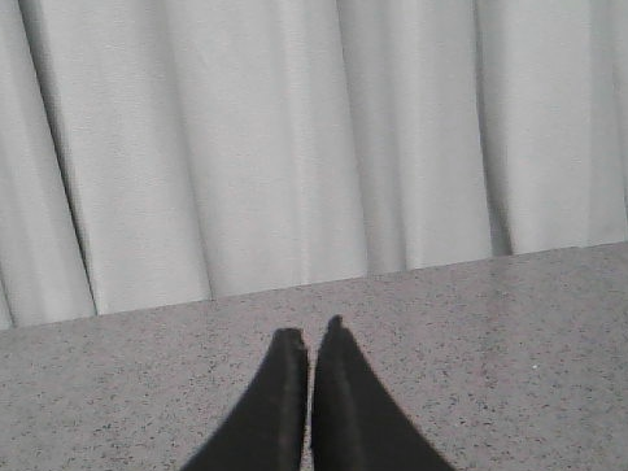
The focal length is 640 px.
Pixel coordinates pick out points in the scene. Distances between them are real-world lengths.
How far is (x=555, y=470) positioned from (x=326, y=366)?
1.067 feet

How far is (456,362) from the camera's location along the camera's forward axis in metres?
0.48

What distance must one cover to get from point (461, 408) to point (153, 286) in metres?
0.30

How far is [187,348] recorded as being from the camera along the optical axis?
0.53 m

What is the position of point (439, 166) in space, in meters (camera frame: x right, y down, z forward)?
(0.120, -0.066, 0.609)

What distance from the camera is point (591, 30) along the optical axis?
58.4cm

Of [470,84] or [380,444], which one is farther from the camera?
[470,84]

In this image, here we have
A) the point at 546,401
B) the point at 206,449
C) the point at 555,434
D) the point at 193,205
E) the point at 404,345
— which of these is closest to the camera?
the point at 206,449

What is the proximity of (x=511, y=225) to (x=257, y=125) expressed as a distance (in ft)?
0.92

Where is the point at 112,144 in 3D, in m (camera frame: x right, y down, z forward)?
(-0.174, -0.079, 0.550)

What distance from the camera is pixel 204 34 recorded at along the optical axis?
567mm

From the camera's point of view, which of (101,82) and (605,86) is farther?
(605,86)

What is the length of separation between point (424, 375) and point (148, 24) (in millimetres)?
362

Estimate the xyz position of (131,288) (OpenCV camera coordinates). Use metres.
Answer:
(-0.168, 0.049, 0.597)

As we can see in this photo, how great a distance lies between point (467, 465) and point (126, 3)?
1.407 ft

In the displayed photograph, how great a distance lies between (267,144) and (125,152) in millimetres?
128

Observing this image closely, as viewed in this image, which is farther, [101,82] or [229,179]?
[229,179]

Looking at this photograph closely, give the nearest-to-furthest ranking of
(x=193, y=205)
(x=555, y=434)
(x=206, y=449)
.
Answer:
(x=206, y=449)
(x=555, y=434)
(x=193, y=205)

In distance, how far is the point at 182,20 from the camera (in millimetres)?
560

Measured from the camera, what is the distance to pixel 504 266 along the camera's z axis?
0.64 meters

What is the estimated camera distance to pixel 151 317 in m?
0.59

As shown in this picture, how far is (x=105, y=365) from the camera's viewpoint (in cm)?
51.3

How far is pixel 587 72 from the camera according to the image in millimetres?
595
